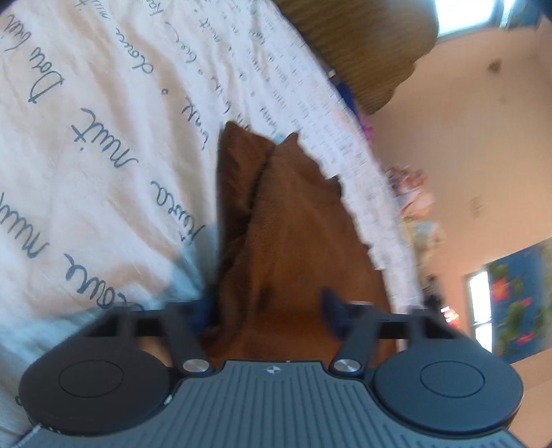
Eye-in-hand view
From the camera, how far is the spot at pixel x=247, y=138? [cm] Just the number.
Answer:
20.9
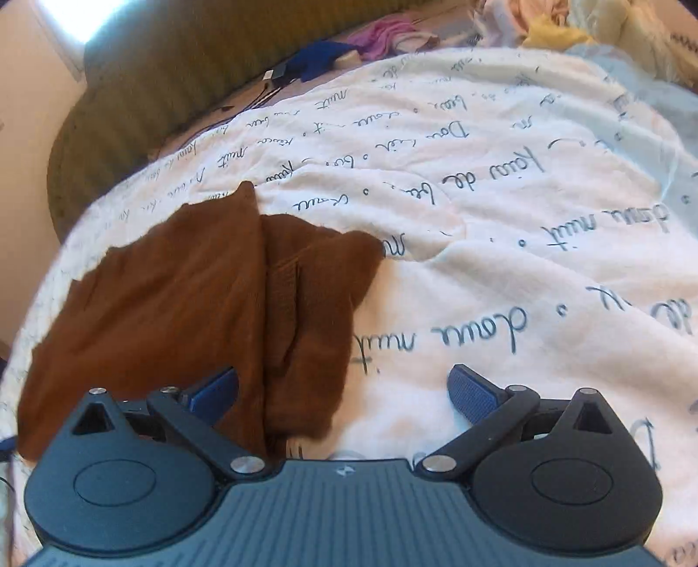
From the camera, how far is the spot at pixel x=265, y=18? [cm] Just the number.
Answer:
84.8
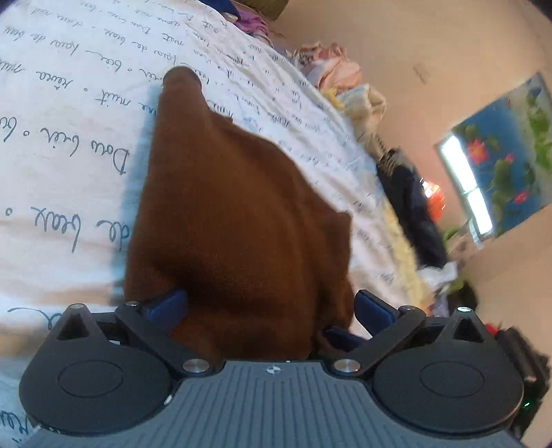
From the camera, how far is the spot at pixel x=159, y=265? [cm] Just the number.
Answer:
13.4
